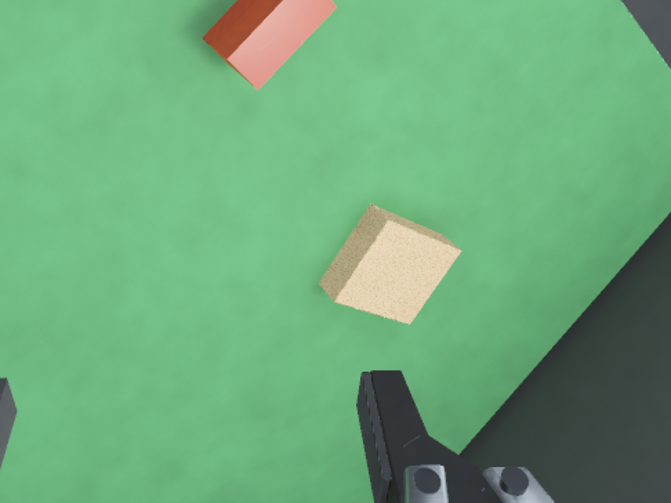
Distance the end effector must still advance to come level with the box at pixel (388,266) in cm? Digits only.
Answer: 27.7
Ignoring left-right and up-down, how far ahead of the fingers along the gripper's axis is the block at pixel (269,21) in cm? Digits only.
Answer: 24.6
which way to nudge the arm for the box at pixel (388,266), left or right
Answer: right
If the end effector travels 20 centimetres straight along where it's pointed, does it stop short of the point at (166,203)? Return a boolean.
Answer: True
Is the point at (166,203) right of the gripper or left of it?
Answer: left
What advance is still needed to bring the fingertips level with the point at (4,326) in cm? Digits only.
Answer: 20.4
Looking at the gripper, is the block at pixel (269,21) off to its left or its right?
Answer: right
